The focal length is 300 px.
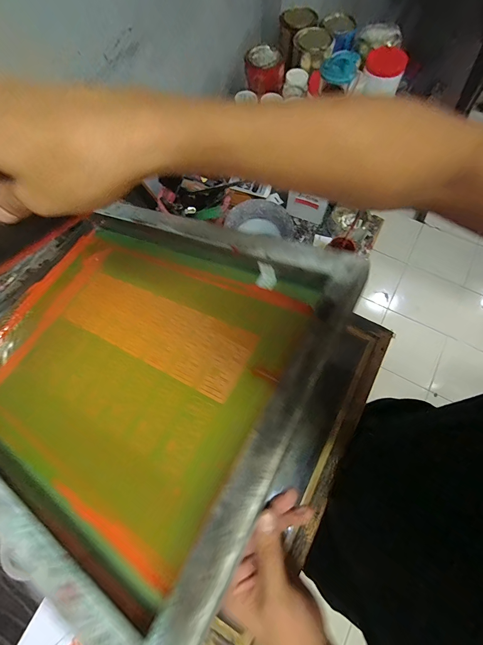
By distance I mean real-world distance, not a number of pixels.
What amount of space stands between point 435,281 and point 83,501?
1706mm

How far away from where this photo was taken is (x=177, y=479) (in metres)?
0.29

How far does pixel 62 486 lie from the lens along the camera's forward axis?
32.4 cm

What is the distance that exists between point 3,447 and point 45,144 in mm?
374

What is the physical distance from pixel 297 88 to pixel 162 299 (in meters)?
0.75

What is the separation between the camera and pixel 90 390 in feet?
1.26

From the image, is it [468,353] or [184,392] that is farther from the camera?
[468,353]

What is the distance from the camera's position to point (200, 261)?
1.427 feet

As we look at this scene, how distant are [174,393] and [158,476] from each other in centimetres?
8.6

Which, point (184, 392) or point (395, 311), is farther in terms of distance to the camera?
point (395, 311)

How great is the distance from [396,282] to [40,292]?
5.354 ft

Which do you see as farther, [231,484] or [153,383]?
[153,383]

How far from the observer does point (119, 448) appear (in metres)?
0.33

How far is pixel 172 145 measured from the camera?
0.533ft

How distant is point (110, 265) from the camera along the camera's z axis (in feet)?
1.59

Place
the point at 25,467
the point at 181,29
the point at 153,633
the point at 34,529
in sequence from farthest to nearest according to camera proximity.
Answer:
the point at 181,29, the point at 25,467, the point at 34,529, the point at 153,633

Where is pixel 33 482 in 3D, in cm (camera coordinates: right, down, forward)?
(-23.2, 17.9, 33.0)

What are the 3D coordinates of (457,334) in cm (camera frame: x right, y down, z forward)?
(104.2, 5.9, 143.1)

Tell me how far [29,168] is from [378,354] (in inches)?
19.19

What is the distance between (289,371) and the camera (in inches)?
11.12

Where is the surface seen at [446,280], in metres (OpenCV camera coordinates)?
(1.020, -0.210, 1.472)

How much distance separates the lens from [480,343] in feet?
4.63

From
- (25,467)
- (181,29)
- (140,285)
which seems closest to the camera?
(25,467)
